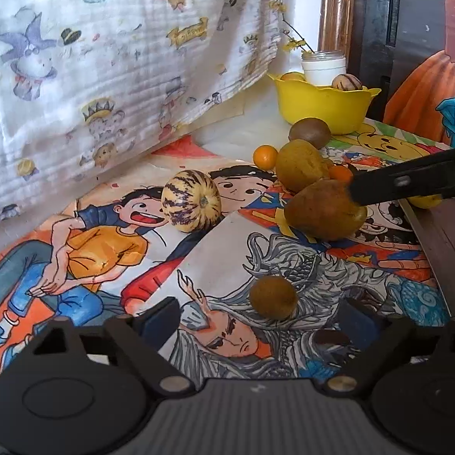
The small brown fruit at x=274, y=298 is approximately 30 mm in width.
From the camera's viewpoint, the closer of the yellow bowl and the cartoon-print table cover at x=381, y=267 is the cartoon-print table cover.
